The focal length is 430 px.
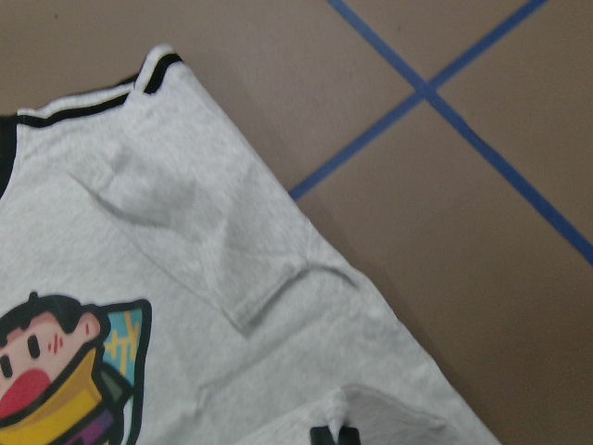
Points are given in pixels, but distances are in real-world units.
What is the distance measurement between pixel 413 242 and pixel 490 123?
106mm

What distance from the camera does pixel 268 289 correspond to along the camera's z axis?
30.8cm

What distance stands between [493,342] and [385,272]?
81 millimetres

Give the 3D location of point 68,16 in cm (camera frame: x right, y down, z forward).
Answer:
(-23.8, -21.3, 44.3)

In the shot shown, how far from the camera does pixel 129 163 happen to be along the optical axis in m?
0.345

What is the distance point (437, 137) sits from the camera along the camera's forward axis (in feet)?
1.055

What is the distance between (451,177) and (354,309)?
119mm

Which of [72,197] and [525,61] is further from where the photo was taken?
[72,197]

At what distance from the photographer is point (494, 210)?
29.8 centimetres

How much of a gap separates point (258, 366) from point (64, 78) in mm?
337

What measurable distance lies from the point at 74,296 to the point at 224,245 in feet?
0.457

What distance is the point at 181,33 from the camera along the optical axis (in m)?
0.403

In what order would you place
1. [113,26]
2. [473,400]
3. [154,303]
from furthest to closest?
[113,26], [154,303], [473,400]

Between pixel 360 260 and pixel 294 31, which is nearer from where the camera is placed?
pixel 360 260

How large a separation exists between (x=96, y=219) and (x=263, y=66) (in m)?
0.195

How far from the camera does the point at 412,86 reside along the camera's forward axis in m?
0.337

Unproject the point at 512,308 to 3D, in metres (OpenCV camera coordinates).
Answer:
(0.141, 0.057, 0.280)

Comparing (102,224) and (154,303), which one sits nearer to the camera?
(154,303)

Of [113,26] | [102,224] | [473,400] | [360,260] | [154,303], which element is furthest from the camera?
[113,26]

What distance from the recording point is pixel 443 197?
309 mm

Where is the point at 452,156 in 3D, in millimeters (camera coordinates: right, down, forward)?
(114, -48, 315)

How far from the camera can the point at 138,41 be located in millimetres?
412

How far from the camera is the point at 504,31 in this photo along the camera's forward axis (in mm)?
332
